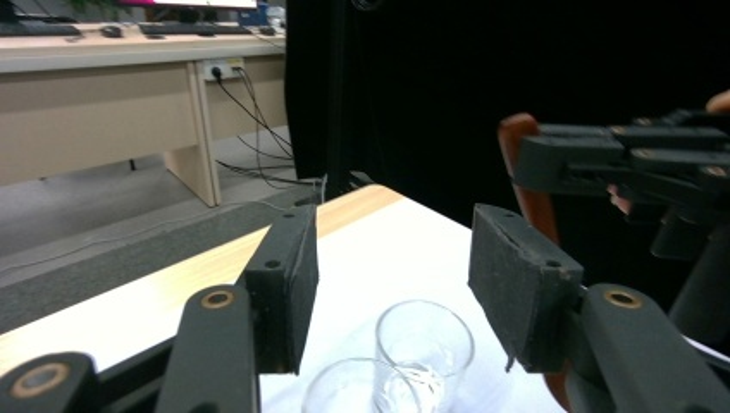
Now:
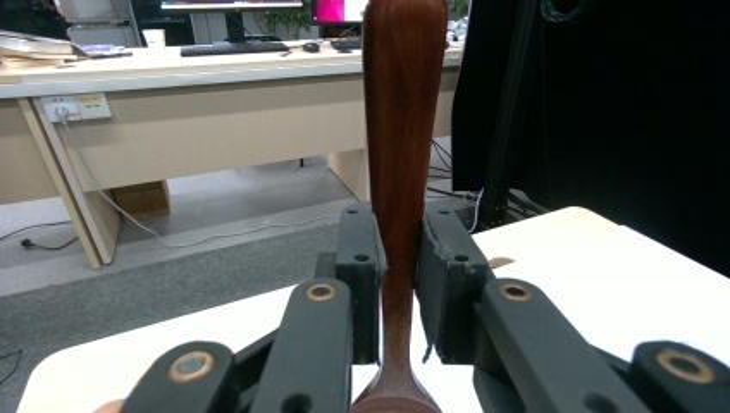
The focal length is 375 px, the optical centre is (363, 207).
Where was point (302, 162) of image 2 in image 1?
[132, 165]
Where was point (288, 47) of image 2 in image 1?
[80, 30]
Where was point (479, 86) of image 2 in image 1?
[307, 74]
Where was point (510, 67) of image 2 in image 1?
[333, 55]
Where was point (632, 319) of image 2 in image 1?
[397, 283]
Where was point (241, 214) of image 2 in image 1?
[52, 234]
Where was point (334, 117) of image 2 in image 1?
[155, 112]
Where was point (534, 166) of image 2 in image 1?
[369, 148]
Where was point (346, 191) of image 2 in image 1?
[188, 193]
